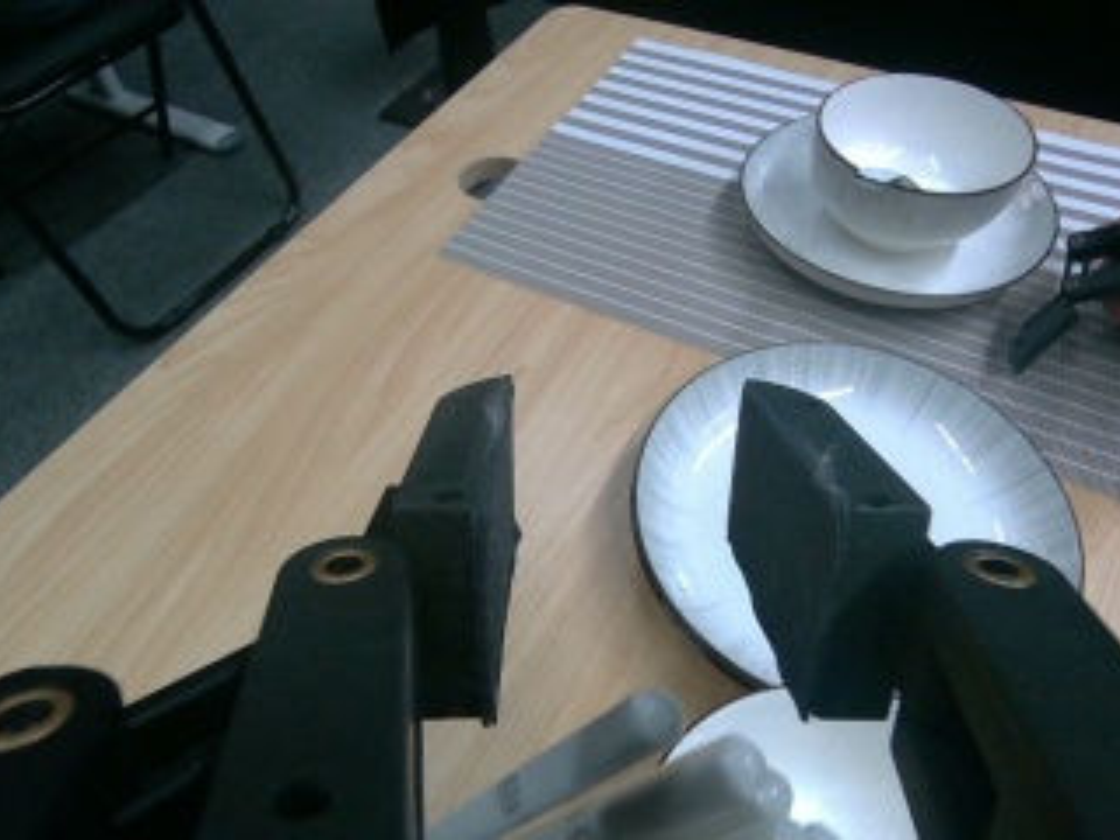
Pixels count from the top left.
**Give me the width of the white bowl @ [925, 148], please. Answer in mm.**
115

